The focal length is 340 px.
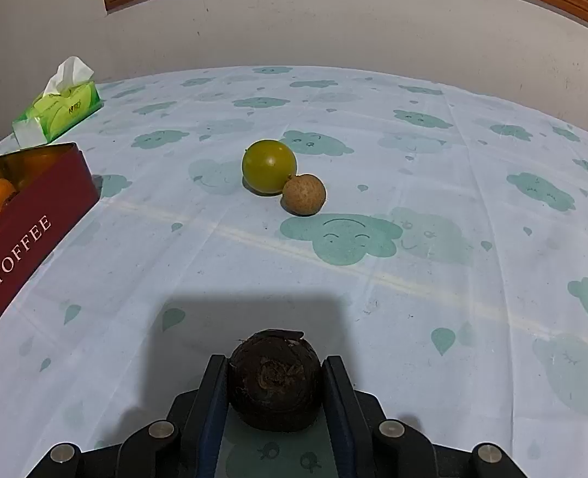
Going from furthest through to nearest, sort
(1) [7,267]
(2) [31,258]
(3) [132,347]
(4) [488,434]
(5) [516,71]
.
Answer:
1. (5) [516,71]
2. (2) [31,258]
3. (1) [7,267]
4. (3) [132,347]
5. (4) [488,434]

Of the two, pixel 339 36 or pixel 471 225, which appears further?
pixel 339 36

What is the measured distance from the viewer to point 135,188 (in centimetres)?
24.6

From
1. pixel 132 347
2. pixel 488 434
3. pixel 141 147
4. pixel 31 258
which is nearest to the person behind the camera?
pixel 488 434

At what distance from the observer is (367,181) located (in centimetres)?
23.3

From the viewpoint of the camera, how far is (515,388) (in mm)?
112

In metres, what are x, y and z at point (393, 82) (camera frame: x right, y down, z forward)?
(0.150, -0.238, 0.453)

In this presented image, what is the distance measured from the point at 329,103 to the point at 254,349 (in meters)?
0.331

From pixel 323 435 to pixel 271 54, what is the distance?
2.694 feet

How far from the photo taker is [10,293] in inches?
6.29

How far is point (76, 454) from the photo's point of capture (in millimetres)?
53

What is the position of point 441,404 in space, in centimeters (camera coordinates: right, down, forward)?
(5.9, 6.3, 11.2)

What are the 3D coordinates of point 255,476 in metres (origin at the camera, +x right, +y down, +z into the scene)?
(-0.013, 0.082, 0.095)

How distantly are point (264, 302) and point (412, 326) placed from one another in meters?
0.070

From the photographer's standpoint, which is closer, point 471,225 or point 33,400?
point 33,400

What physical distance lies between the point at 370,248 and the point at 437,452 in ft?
0.410

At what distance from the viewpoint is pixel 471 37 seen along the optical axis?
0.545m

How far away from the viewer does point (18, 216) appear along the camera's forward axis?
0.164 meters

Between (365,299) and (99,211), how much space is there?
0.666 ft

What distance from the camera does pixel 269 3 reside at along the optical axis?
25.65 inches

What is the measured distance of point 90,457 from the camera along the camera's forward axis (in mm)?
58

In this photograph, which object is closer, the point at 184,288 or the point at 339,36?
the point at 184,288

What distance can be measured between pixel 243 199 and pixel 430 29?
2.102ft
